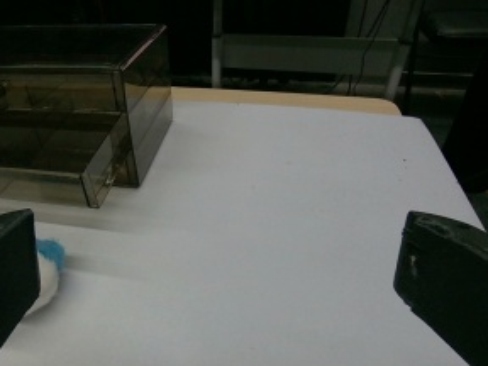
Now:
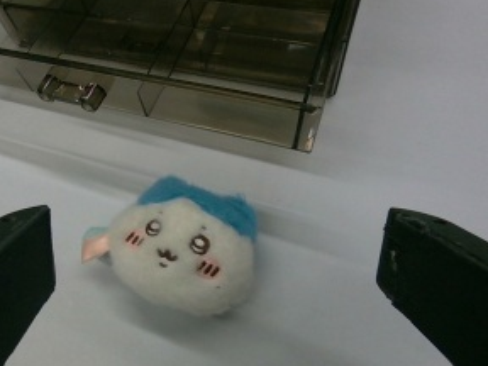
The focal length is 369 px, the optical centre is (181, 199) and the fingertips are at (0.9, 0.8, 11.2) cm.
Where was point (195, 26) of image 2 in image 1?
[43, 146]
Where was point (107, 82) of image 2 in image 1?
out of view
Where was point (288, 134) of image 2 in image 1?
[82, 196]
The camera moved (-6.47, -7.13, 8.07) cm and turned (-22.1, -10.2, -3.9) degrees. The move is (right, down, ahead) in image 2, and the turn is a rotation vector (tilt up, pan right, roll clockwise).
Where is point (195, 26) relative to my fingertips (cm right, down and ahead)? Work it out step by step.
Match in image 1: (43, 146)
Lens distortion: small
Corrected for the turn = (43, 146) rotated by (22.1, 10.2, 3.9) degrees = (110, -18)
Disparity in x = 110 - 195 = -85 px
Pixels from centre = 110 - 181 = -71 px
Depth = (focal length * move right - pixels from centre * move ahead) / disparity = (369 * (-6.47) - (-71) * 8.07) / (-85) = (-2387.43 - (-572.97)) / (-85) = -1814.46 / (-85) = 21.3 cm
Right of the camera = (x - centre x) * depth / focal length = (195 - 181) * 21.3 / 369 = 0.8 cm
Down from the camera = (y - centre y) * depth / focal length = (26 - 199) * 21.3 / 369 = -10.0 cm
From the fingertips = (right, down, depth) - fingertips = (0.8, -10.0, 21.3) - (0.9, 0.8, 11.2) = (-0.1, -10.8, 10.1) cm
Is that point where the fingertips would close? no
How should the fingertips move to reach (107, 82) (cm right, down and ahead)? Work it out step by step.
Match in image 1: out of view, so can't triangulate
Depth by eye ~ 16.7 cm
Right of the camera = (x - centre x) * depth / focal length = (107 - 181) * 16.7 / 369 = -3.3 cm
Down from the camera = (y - centre y) * depth / focal length = (82 - 199) * 16.7 / 369 = -5.3 cm
From the fingertips = (right, down, depth) - fingertips = (-3.3, -5.3, 16.7) - (0.9, 0.8, 11.2) = (-4.2, -6.1, 5.5) cm
Is that point where the fingertips would close? no
